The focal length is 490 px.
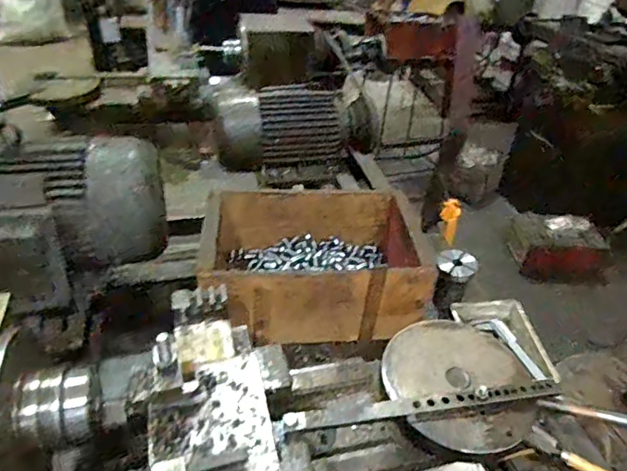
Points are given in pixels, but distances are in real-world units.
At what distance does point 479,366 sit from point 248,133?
656 mm

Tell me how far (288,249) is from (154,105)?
61.5 cm

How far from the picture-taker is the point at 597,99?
2.048 metres

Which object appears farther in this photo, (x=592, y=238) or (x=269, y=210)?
(x=592, y=238)

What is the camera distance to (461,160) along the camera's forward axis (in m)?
2.628

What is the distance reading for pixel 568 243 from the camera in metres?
2.158

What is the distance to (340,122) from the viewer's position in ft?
3.556

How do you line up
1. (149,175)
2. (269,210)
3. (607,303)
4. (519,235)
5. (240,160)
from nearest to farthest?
(149,175)
(269,210)
(240,160)
(607,303)
(519,235)

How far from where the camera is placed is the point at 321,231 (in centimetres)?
95.5

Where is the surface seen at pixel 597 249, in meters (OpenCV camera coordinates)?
(1.232, 0.059, 2.080)

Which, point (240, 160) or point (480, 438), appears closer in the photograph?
point (480, 438)

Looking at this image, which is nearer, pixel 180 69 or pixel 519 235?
pixel 180 69

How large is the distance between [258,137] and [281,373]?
58.1 centimetres

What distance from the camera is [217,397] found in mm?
507

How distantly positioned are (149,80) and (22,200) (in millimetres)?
719

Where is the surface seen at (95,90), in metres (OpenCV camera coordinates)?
(-0.569, -0.380, 1.312)

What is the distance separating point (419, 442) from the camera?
56.2 cm

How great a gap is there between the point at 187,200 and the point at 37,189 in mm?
675

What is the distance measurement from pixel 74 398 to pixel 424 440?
1.211 feet

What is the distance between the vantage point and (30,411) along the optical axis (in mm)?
433

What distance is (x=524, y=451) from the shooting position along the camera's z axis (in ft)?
2.241

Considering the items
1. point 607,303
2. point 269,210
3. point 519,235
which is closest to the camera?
point 269,210

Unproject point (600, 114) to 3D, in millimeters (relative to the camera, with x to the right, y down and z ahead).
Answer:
(1243, -524, 2074)
